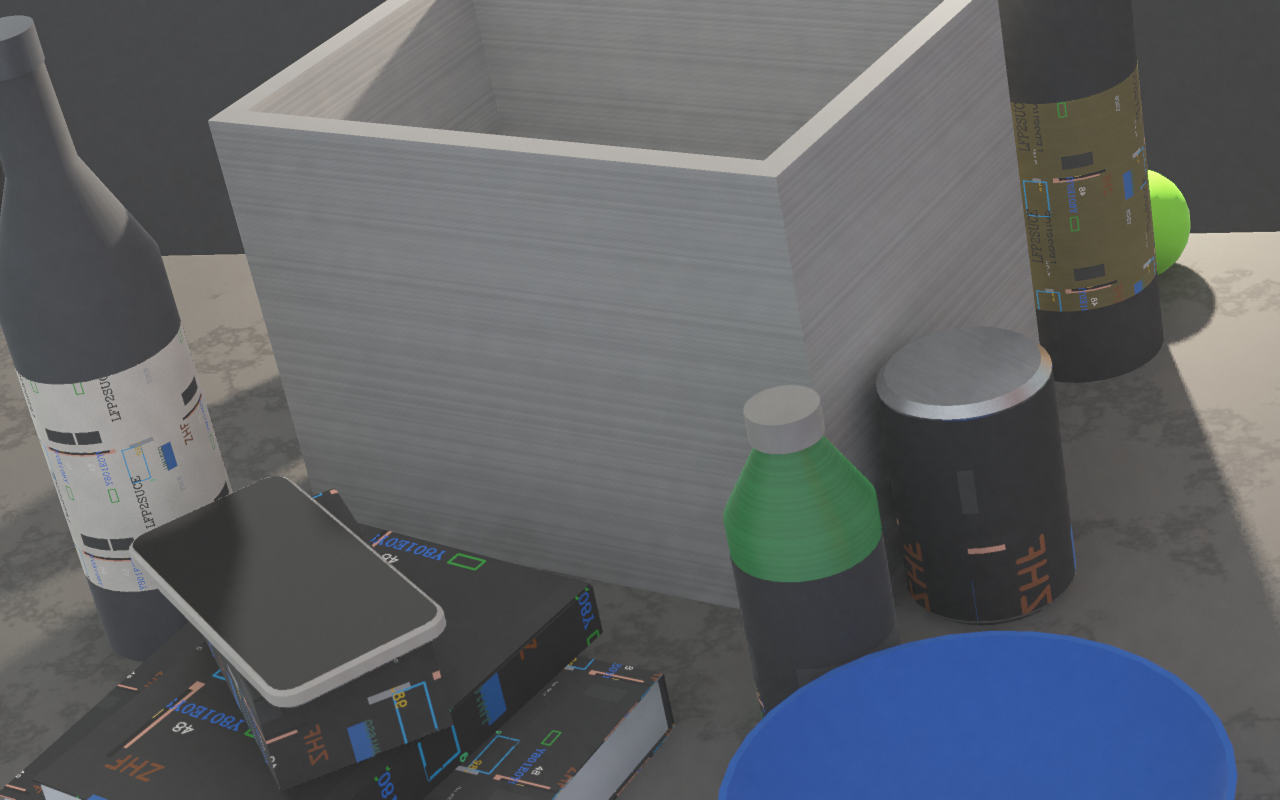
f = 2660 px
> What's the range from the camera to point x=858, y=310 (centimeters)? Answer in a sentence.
The camera is 111.8 cm from point x=858, y=310.
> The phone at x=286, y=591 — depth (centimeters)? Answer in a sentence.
The camera is 105.8 cm from the phone at x=286, y=591.
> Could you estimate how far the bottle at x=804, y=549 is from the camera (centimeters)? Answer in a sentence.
I'd estimate 102.2 cm.
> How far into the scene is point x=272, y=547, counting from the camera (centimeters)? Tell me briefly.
108.9 cm or so.
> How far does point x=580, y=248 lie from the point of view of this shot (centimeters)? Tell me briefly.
Somewhere near 112.3 cm.
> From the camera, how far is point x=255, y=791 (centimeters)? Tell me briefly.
Maybe 103.8 cm.
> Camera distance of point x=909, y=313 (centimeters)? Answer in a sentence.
I'd estimate 115.8 cm.
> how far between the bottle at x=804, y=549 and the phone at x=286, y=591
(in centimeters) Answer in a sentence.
They're about 20.8 cm apart.
